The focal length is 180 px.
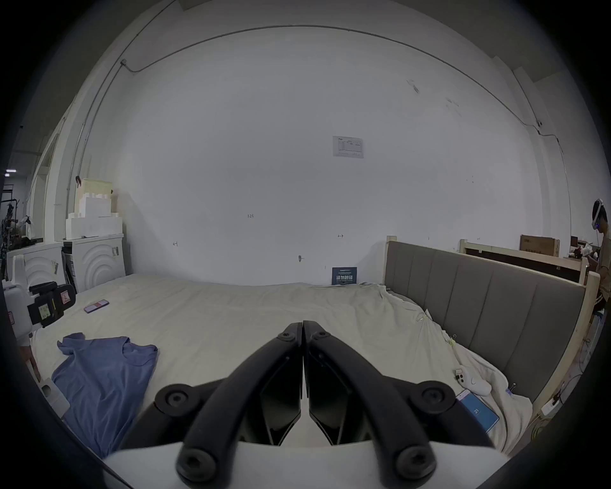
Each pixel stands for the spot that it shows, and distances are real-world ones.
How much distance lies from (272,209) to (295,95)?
942 mm

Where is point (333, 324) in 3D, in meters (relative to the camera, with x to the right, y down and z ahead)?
(0.110, 0.312, 0.665)

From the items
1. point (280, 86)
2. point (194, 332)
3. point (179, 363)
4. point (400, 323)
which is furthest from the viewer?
point (280, 86)

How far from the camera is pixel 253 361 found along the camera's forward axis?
0.064 metres

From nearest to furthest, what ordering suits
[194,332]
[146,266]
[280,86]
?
[194,332], [280,86], [146,266]

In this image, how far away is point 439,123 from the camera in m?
1.133

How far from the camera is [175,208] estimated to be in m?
1.158

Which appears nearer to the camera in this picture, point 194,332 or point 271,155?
point 194,332

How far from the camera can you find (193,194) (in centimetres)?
115.2

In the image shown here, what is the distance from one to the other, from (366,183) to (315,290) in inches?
31.95

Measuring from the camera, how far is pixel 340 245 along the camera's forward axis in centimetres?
122.7

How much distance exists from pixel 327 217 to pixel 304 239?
0.211 m

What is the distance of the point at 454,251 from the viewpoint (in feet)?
4.119

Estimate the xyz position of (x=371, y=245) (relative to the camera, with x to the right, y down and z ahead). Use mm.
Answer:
(469, 2, 1232)

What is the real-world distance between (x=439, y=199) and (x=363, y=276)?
922 mm

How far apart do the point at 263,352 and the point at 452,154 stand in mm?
1965

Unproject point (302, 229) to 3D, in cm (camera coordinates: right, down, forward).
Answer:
(-2.1, -10.3, 120.8)

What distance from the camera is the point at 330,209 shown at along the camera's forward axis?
1.201m

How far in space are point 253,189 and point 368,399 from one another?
126.4 centimetres

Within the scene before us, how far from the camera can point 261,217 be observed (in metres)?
1.190

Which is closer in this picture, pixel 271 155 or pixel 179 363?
pixel 179 363

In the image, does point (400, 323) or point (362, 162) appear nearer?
point (400, 323)

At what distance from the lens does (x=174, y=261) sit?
1.199 m
